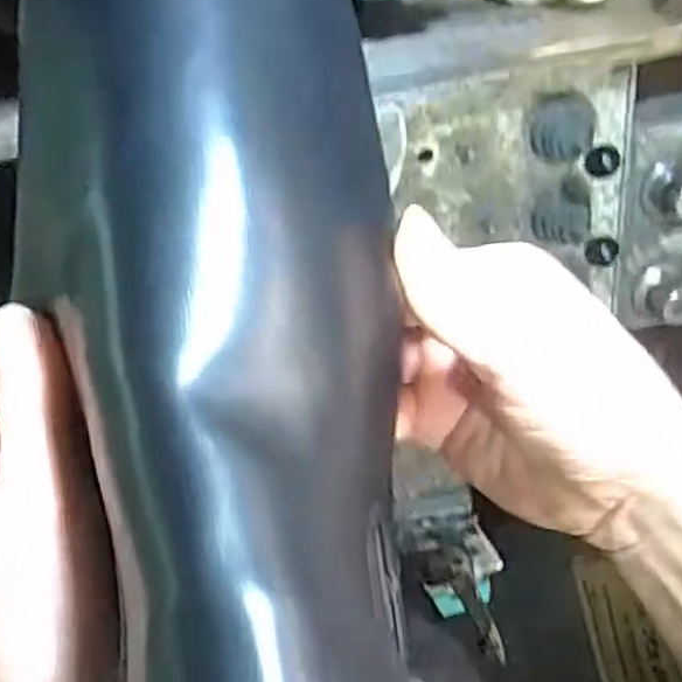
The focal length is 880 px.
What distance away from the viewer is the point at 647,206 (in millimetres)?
689

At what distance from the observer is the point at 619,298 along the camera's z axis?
2.381 ft

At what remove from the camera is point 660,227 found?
27.45 inches

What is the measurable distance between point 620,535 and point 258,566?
0.16 m

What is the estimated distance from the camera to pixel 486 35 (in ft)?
2.05

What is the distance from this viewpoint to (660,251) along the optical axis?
71.7cm

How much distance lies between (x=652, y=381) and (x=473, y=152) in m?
0.37

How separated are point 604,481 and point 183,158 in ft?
0.52

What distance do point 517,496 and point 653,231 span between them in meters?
0.45

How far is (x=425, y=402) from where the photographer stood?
0.31m

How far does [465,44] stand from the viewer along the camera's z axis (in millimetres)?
624

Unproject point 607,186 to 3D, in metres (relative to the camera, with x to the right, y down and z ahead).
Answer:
(0.191, -0.109, 0.678)

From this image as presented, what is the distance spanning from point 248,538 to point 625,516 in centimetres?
15.6

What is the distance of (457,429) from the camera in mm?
312

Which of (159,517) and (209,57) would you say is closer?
(159,517)

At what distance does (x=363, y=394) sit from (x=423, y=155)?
1.357 feet

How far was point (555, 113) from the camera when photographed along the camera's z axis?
2.029 feet

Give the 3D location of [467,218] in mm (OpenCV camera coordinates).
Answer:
(88, -84, 655)

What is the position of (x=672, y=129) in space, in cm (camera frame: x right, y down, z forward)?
(23.7, -15.0, 68.4)
